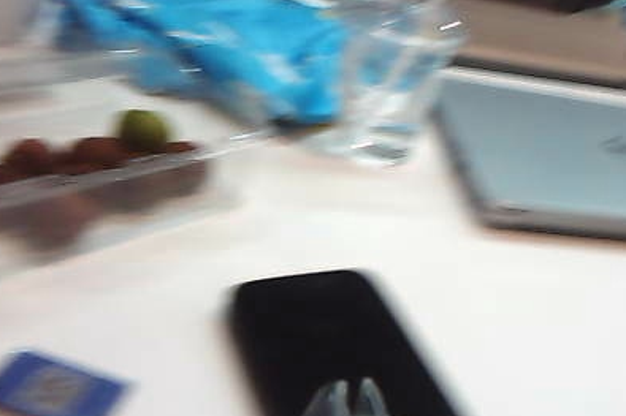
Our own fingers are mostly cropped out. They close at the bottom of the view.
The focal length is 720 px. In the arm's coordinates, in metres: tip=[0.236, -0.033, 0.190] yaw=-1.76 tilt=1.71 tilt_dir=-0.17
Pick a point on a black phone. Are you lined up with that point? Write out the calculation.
Black phone: at (351, 369)
Where the gripper would land, going straight down: below the image
Offset right in the image ≈ 0.005 m
Offset up in the image ≈ 0.182 m
Image right, in the arm's axes = (cos(yaw), sin(yaw)) = (cos(-1.76), sin(-1.76)) = (-0.188, -0.982)
Image up, in the arm's axes = (-sin(yaw), cos(yaw)) = (0.982, -0.188)
Move = offset right × image right + offset up × image up = 0.005 × (-0.188, -0.982) + 0.182 × (0.982, -0.188) = (0.178, -0.039) m
Goal = tip + move = (0.236, -0.033) + (0.178, -0.039) = (0.414, -0.072) m
Length of the move = √(0.178² + (-0.039)²) = 0.182 m
Lined up (within 0.02 m)? 0.182 ≥ 0.02, so no
